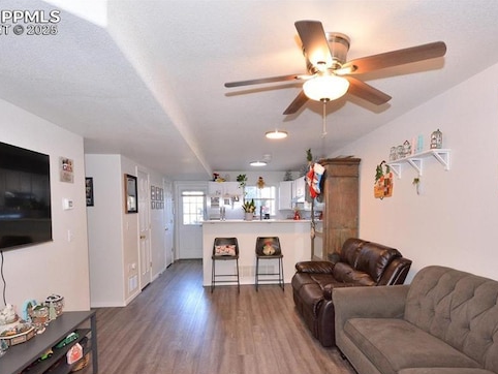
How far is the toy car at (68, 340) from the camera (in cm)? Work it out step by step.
Endpoints: (55, 347), (78, 333)
Real span ≈ 21.1 cm
Apparent span = √((78 - 55)² + (347 - 333)²) = 27 px
Focal length ≈ 300 px
Depth = focal length × real span / apparent span = 300 × 21.1 / 27 = 234.4 cm
